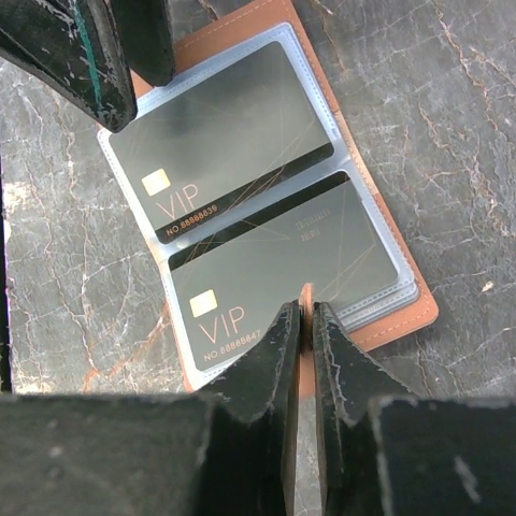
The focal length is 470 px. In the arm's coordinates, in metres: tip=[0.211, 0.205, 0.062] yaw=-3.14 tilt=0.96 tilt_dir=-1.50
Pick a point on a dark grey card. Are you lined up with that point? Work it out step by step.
Dark grey card: pixel (309, 241)
Spot straight below the gripper: (320, 306)
Gap right in the picture ≈ -0.003 m
Gap up in the picture ≈ 0.026 m
Picture right, in the arm's axes = (cos(yaw), sin(yaw)) = (cos(-3.14), sin(-3.14)) = (-1.000, -0.002)
Picture up, in the arm's axes = (-sin(yaw), cos(yaw)) = (0.002, -1.000)
Move = gap right × picture right + gap up × picture up = -0.003 × (-1.000, -0.002) + 0.026 × (0.002, -1.000) = (0.003, -0.026) m
New position = tip + move = (0.211, 0.205) + (0.003, -0.026) = (0.214, 0.179) m
Length of the move = √(0.003² + (-0.026)²) = 0.026 m
Lined up (within 0.02 m)? 0.026 ≥ 0.02, so no
